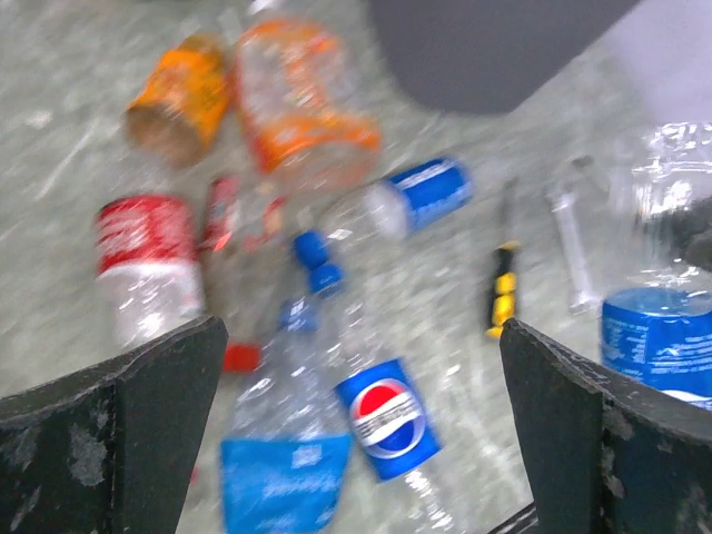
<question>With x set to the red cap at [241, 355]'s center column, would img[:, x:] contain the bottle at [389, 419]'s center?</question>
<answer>yes</answer>
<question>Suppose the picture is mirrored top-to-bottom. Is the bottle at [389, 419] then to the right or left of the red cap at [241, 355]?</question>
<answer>right</answer>
